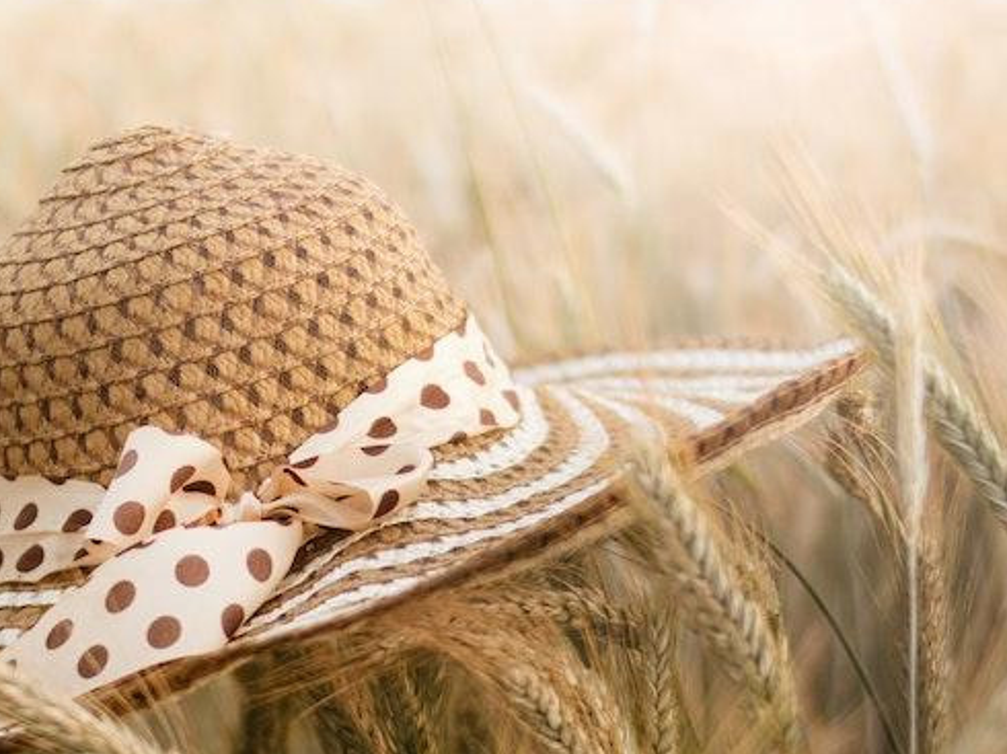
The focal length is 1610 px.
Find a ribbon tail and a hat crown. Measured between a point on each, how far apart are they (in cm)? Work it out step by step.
Ribbon tail: at (159, 605), depth ≈ 49.1 cm
Hat crown: at (183, 309), depth ≈ 53.6 cm
Offset in the image plane ≈ 9.4 cm
Depth offset = 53.6 − 49.1 = 4.5 cm
Distance = √(offset in the image plane² + depth offset²) = √(9.4² + 4.5²) = 10.4 cm
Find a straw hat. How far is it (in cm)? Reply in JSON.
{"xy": [202, 457], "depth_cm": 52.4}
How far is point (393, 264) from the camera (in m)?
0.56
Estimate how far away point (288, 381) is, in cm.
54.4
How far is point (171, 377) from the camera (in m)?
0.54
